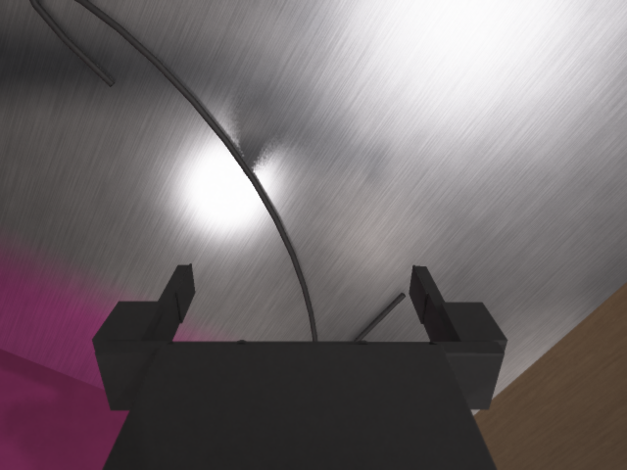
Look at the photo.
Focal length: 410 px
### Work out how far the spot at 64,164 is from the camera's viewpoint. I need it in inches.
8.8

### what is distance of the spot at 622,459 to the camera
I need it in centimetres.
177.9

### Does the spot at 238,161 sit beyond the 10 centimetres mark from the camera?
Yes.

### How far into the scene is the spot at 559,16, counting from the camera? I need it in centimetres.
19.1

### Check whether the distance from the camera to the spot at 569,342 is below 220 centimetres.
Yes.

